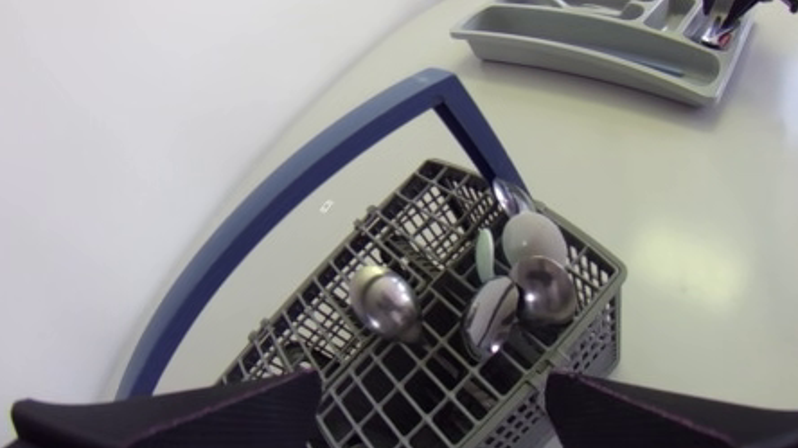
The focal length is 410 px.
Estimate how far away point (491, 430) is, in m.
0.16
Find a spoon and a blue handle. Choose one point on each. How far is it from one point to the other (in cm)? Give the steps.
Spoon: pixel (383, 299), depth ≈ 18.8 cm
Blue handle: pixel (432, 90), depth ≈ 13.9 cm
Offset across the image ≈ 8.2 cm
Depth offset = 18.8 − 13.9 = 4.9 cm
Distance = √(offset across the image² + depth offset²) = √(8.2² + 4.9²) = 9.6 cm
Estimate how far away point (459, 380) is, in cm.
17.8
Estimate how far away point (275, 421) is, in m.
0.09
